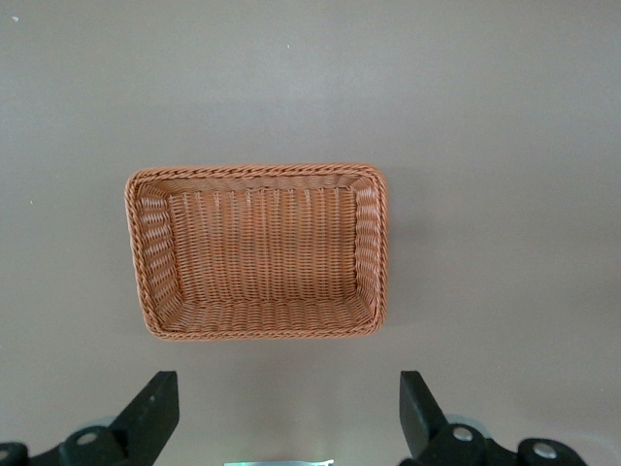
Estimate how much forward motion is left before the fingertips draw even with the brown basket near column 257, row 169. 331mm.
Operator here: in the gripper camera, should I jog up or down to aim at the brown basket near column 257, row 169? Up.
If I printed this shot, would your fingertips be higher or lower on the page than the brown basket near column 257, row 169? Lower.
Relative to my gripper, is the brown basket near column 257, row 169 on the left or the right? Left.
